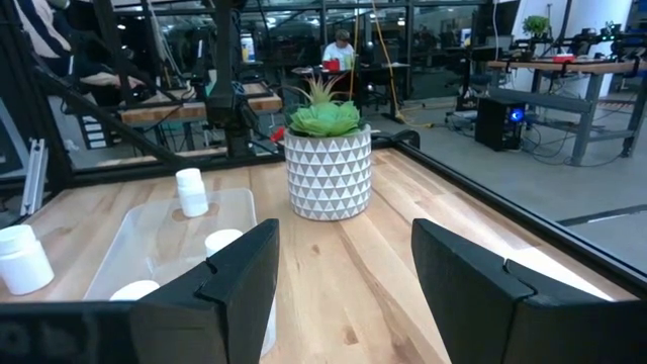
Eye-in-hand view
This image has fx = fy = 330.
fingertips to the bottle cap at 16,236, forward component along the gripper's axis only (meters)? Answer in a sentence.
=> The approach depth from the fingertips to the bottle cap at 16,236 is about 0.216 meters.
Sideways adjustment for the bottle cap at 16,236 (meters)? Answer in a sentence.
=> The lateral move that lines the hand up with the bottle cap at 16,236 is 0.345 meters to the left.
